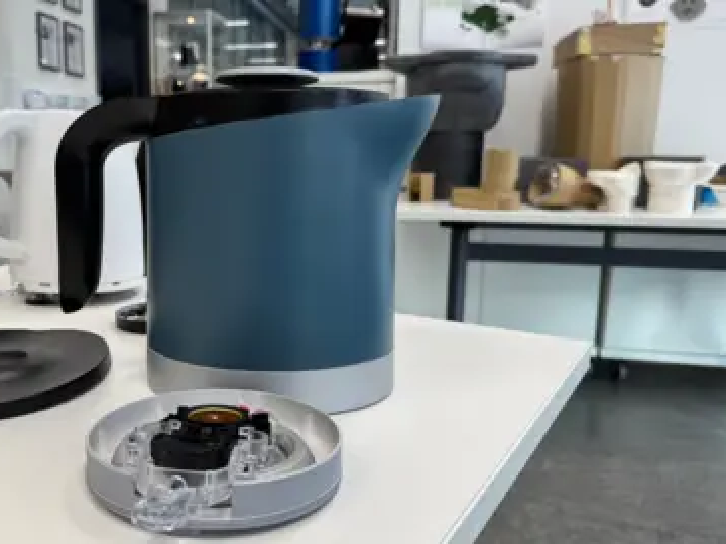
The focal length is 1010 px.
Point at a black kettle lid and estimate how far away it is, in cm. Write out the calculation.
Location: (253, 99)
Edge pixels: (156, 111), (386, 93)
Size in the image = sqrt((386 - 156)^2 + (111 - 93)^2) = 231 px
Actual size ≈ 15.1 cm
Distance = focal length * actual size / size in the image = 1010 * 15.1 / 231 = 66.0 cm
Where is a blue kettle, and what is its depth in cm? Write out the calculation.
Location: (255, 232)
Edge pixels: (73, 127), (392, 317)
Size in the image = sqrt((392 - 73)^2 + (317 - 127)^2) = 371 px
Actual size ≈ 24.5 cm
Distance = focal length * actual size / size in the image = 1010 * 24.5 / 371 = 66.7 cm
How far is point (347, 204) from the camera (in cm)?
66.2
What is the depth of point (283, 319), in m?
0.660
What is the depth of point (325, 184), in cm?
65.3
